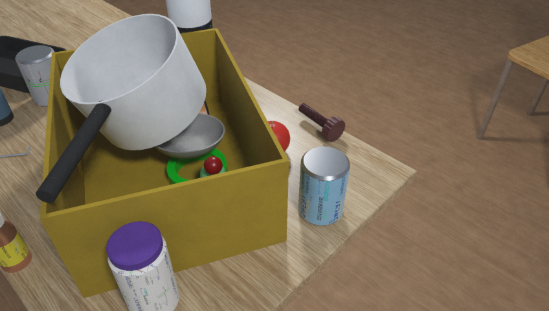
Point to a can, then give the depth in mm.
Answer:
[323,185], 638 mm

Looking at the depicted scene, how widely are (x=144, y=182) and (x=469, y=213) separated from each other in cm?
144.0

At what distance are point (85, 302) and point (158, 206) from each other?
192 millimetres

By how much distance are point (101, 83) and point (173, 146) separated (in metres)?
0.168

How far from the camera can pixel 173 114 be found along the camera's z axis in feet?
2.223

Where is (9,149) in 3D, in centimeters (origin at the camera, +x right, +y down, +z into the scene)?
(-50.9, -1.2, 84.1)

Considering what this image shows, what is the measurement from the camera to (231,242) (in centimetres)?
63.7

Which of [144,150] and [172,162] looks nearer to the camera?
[172,162]

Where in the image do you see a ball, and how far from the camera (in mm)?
[213,165], 675 mm

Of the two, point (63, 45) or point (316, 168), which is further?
point (63, 45)

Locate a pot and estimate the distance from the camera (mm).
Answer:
[119,73], 796 mm

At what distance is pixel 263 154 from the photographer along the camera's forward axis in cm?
67.6

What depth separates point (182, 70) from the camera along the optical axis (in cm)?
66.8

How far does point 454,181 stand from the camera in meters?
1.906

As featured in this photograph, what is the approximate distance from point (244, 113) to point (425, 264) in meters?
1.138

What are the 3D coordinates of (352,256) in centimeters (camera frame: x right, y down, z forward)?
(28.8, 37.2, 161.9)

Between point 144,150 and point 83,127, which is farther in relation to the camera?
point 144,150

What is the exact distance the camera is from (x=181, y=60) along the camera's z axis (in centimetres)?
66.4

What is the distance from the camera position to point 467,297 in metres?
1.495

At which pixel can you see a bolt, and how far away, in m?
[328, 126], 0.830 m

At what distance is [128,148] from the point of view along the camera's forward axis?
28.04 inches
